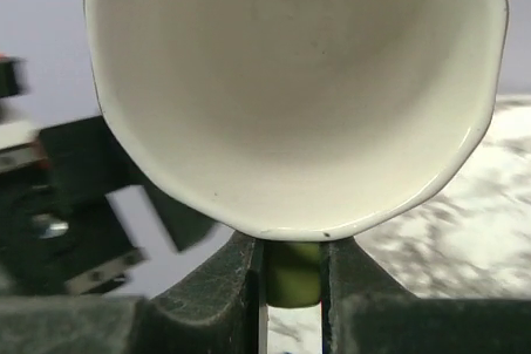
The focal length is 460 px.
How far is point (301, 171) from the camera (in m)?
0.113
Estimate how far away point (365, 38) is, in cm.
11.8
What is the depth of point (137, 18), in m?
0.102
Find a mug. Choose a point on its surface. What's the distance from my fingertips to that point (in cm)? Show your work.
Where the fingertips would meet: pixel (303, 216), depth ≈ 14.9 cm
Mug: pixel (295, 29), depth ≈ 12.0 cm
Forward = object depth - fingertip depth = 12.0 - 14.9 = -2.9 cm
Right of the fingertips ≈ -0.1 cm
Down from the fingertips ≈ -5.2 cm
Straight-line distance = √(forward² + right² + down²) = √((-2.9)² + (-0.1)² + (-5.2)²) = 6.0 cm
